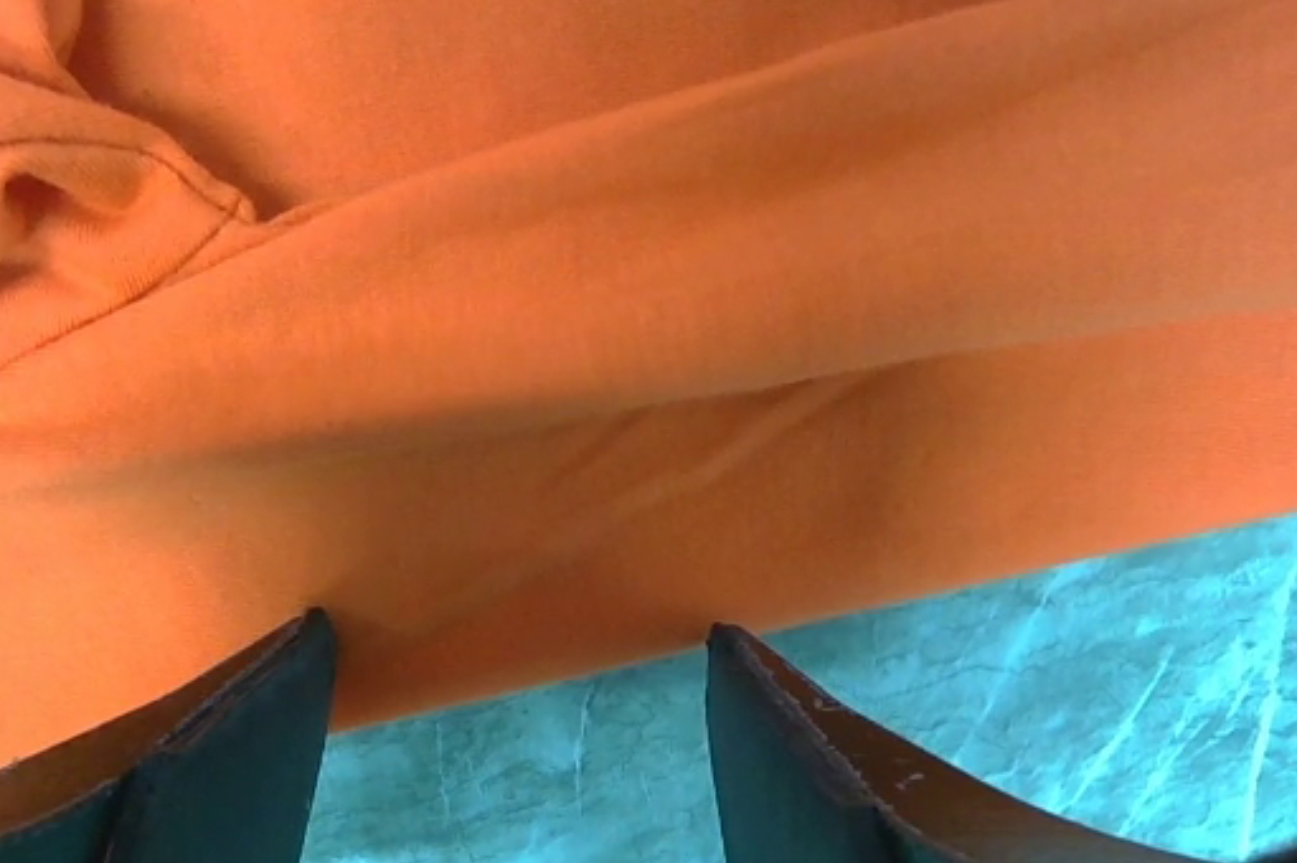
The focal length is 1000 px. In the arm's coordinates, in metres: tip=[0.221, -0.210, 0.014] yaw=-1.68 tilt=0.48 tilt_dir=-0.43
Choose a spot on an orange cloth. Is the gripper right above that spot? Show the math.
Orange cloth: at (544, 290)
Going straight down, the gripper lands at: (510, 621)
Offset right in the picture ≈ 0.003 m
Offset up in the picture ≈ 0.053 m
Picture right, in the arm's axes = (cos(yaw), sin(yaw)) = (cos(-1.68), sin(-1.68)) = (-0.109, -0.994)
Picture up, in the arm's axes = (-sin(yaw), cos(yaw)) = (0.994, -0.109)
Move = offset right × picture right + offset up × picture up = 0.003 × (-0.109, -0.994) + 0.053 × (0.994, -0.109) = (0.052, -0.009) m
Target = tip + move = (0.221, -0.210) + (0.052, -0.009) = (0.273, -0.219) m
Distance to move = √(0.052² + (-0.009)²) = 0.053 m
Lined up (within 0.02 m)? 0.053 ≥ 0.02, so no
